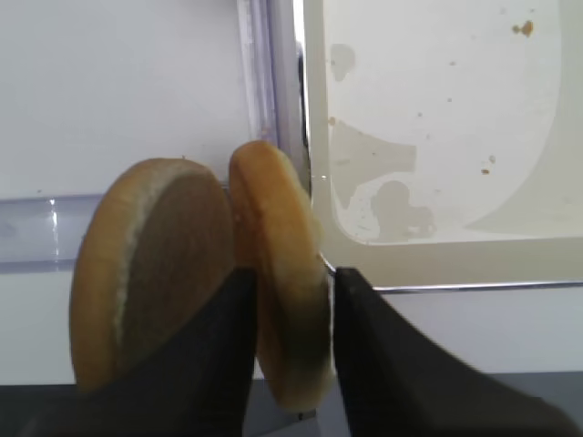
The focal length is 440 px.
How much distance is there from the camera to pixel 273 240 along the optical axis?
11.7cm

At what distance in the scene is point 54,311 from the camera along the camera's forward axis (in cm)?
21.4

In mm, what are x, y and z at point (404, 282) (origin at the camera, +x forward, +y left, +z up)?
(180, -45, -34)

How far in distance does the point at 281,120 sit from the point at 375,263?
0.073 metres

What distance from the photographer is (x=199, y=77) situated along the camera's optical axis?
18.1cm

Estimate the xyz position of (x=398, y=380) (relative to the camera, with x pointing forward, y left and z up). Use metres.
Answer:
(0.067, -0.016, -0.027)

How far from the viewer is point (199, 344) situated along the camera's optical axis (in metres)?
0.080

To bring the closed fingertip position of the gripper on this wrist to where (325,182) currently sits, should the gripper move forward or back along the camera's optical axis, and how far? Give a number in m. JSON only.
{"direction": "forward", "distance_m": 0.070}

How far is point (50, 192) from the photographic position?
19.7 centimetres

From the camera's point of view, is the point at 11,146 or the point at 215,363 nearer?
the point at 215,363

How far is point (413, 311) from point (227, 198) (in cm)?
10.3

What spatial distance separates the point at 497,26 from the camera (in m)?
0.172

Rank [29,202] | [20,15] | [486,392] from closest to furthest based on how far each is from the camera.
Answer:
[486,392] → [20,15] → [29,202]

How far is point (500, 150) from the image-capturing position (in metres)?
0.185

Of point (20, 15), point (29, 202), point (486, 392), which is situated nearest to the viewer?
point (486, 392)

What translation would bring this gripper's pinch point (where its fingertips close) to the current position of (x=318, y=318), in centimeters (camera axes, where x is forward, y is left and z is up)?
(-0.7, -0.6, -0.3)

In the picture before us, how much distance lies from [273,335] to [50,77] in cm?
14.0

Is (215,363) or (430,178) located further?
(430,178)

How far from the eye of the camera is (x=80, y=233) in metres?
0.202

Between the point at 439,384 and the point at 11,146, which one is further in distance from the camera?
the point at 11,146

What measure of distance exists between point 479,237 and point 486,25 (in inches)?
3.42

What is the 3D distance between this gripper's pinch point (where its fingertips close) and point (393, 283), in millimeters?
72

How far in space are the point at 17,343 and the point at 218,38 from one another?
0.176m

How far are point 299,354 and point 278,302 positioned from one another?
0.015 meters

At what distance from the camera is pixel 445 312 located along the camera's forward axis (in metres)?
0.209

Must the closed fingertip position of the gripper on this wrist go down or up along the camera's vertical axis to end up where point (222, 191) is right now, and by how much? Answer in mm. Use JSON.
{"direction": "up", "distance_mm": 30}

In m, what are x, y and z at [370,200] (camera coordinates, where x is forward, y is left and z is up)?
(0.193, -0.034, -0.001)
